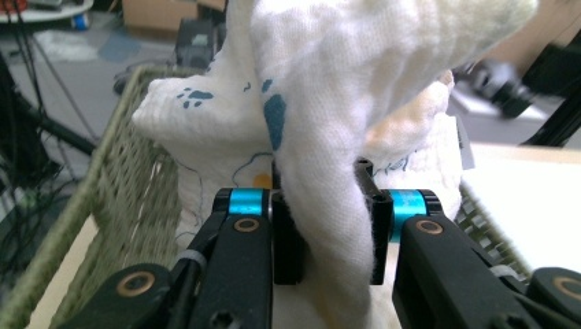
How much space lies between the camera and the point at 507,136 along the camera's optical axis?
1.942 m

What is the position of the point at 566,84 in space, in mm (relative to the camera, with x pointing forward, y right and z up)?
(2438, 2276, 662)

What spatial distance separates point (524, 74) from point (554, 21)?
471 mm

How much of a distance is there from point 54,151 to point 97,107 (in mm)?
438

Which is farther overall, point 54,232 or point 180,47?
point 180,47

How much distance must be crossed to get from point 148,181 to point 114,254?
10.4 cm

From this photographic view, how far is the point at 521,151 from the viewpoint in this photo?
52.8 centimetres

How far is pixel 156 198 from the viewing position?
0.304 m

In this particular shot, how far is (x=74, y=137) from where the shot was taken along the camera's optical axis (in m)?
1.033

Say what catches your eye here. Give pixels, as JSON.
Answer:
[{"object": "fabric", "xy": [329, 137]}]

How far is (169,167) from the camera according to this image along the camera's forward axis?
1.107 ft

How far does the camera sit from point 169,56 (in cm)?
205.4

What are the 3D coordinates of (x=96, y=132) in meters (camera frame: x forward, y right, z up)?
(1.380, -0.907, 0.151)

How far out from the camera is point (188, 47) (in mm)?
1366

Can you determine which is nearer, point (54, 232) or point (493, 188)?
point (54, 232)

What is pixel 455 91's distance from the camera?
7.686 feet

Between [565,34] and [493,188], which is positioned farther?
[565,34]

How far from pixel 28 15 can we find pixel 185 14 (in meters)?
0.934
